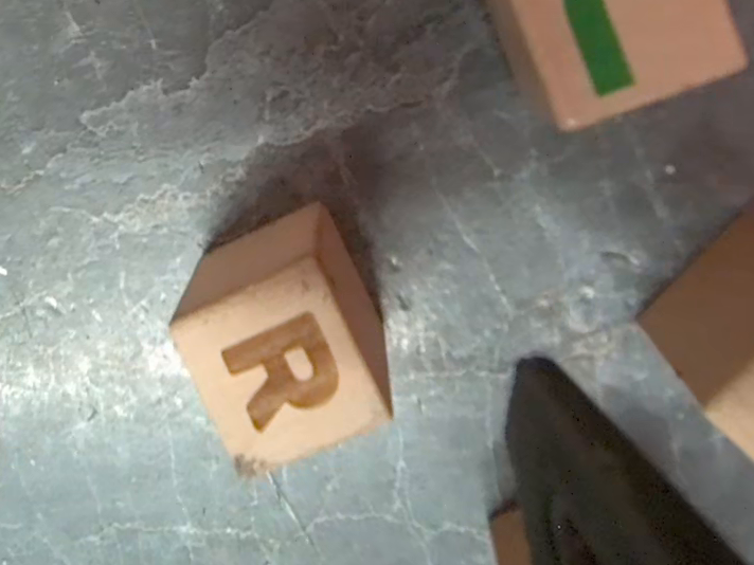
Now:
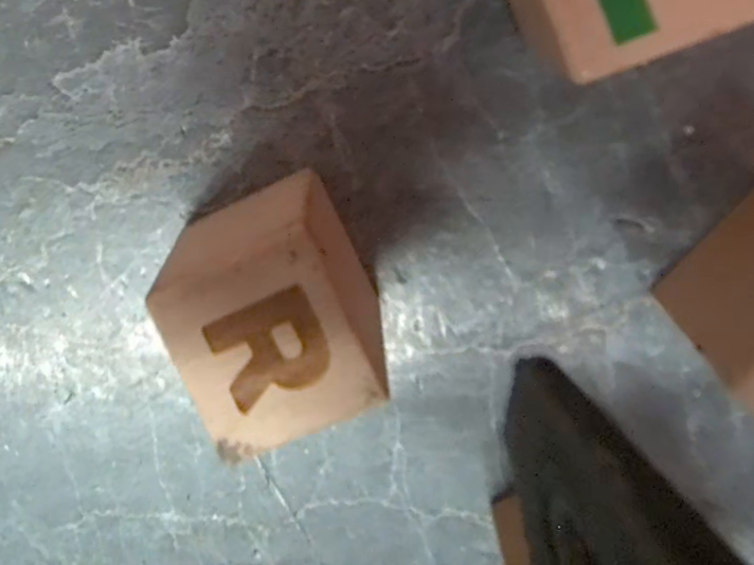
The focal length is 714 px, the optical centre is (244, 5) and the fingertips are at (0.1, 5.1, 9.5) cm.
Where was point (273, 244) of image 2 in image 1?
[286, 273]
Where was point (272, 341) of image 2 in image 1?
[286, 363]
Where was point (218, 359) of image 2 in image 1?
[236, 380]
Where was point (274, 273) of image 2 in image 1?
[287, 300]
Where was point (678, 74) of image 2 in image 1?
[658, 118]
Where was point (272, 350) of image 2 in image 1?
[286, 372]
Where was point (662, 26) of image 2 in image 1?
[639, 81]
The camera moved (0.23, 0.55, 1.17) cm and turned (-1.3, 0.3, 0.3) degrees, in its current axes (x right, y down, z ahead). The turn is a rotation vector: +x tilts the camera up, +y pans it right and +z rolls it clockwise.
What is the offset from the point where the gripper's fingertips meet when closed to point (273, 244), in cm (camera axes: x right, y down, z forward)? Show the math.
Match in image 1: (286, 273)
Lens distortion: small, but non-square pixels can throw off triangulation
Estimated depth ~ 11.5 cm
Right of the camera ~ 0.5 cm
Down from the camera ~ 3.6 cm
From the fingertips = (right, down, depth) - fingertips = (0.5, 3.6, 11.5) - (0.1, 5.1, 9.5) = (0.4, -1.5, 2.0) cm
Is that point where the fingertips would close? no
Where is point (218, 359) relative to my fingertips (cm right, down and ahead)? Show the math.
Match in image 1: (236, 380)
Lens distortion: small
With the camera's turn undone = (236, 380) rotated by (1.3, -0.3, -0.3) degrees = (234, 360)
Disparity in x = 234 - 218 = 16 px
Pixels from centre = 234 - 244 = -10 px
Depth = (focal length * move right - pixels from centre * move ahead) / disparity = (714 * 0.23 - (-10) * 1.17) / 16 = (164.22 - (-11.7)) / 16 = 175.92 / 16 = 11.0 cm
Right of the camera ~ -0.4 cm
Down from the camera ~ 5.1 cm
From the fingertips = (right, down, depth) - fingertips = (-0.4, 5.1, 11.0) - (0.1, 5.1, 9.5) = (-0.5, 0.0, 1.5) cm
Is that point where the fingertips would close? maybe
